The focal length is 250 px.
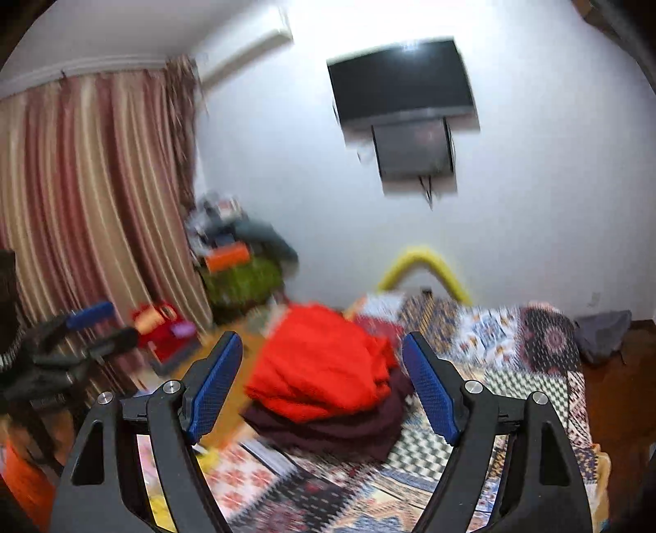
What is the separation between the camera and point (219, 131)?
5.291 ft

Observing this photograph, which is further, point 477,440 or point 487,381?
point 487,381

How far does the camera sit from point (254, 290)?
1.565 meters

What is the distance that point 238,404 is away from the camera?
0.637 meters

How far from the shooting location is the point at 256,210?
1755 mm

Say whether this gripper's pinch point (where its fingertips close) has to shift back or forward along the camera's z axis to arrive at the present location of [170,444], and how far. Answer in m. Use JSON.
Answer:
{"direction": "back", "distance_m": 0.076}

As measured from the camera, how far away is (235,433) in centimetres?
45.3

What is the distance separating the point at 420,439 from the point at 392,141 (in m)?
1.201

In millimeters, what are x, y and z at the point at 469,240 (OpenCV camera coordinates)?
(781, -167, 1166)

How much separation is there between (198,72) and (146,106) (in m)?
0.553

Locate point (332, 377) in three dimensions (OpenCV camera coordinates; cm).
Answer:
(1.7, 15.9, 36.1)

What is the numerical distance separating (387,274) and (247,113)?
4.682 ft

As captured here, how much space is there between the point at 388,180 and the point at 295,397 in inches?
46.98

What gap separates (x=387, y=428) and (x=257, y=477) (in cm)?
25.6

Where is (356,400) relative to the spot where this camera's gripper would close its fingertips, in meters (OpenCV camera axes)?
(0.051, 0.151, 0.204)

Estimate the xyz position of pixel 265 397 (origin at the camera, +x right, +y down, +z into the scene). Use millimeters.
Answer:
(-90, 203, 370)

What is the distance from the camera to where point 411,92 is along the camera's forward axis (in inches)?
36.29

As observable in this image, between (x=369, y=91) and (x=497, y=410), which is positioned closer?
(x=497, y=410)

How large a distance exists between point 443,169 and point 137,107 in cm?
203.1

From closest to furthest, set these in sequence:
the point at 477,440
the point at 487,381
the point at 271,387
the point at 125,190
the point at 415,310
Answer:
1. the point at 477,440
2. the point at 271,387
3. the point at 487,381
4. the point at 415,310
5. the point at 125,190

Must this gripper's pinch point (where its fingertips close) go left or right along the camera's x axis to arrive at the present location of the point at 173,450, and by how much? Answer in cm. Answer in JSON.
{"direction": "left", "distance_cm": 4.5}

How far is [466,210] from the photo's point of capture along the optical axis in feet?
3.646

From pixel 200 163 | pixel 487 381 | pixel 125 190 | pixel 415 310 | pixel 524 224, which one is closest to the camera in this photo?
pixel 487 381

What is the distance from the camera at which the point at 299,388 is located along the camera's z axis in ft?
1.160

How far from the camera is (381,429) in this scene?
34.7cm

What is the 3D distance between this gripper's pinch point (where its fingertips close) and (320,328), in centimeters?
35.3

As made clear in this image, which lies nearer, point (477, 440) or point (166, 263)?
point (477, 440)
